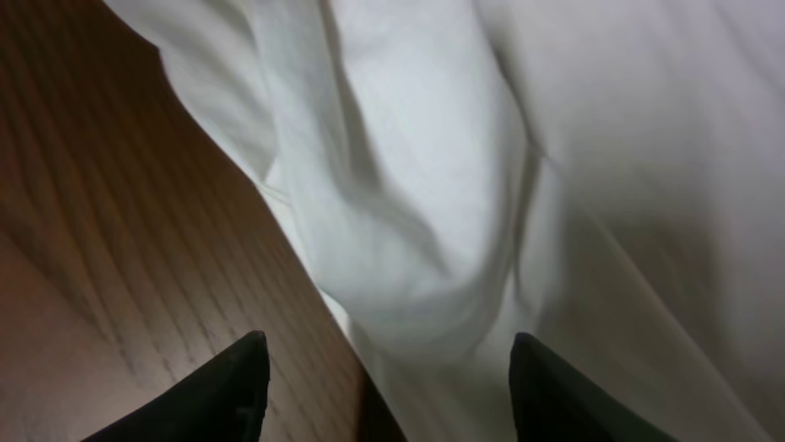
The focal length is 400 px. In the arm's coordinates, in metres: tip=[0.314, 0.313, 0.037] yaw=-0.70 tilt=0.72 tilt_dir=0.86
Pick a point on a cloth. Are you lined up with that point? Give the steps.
Cloth: at (508, 154)
Going straight down, the gripper lands at: (387, 357)
Offset right in the picture: about 0.031 m
Offset up in the picture: about 0.052 m
Picture right, in the arm's axes = (cos(yaw), sin(yaw)) = (cos(-0.70), sin(-0.70)) = (0.765, -0.644)
Picture up, in the arm's axes = (-sin(yaw), cos(yaw)) = (0.644, 0.765)
Move = offset right * picture right + offset up * picture up = 0.031 * (0.765, -0.644) + 0.052 * (0.644, 0.765) = (0.057, 0.020) m
New position = tip + move = (0.314, 0.313) + (0.057, 0.020) = (0.371, 0.333) m
Distance to move = sqrt(0.057^2 + 0.020^2) = 0.060 m
Lined up (within 0.02 m)? 0.060 >= 0.02, so no
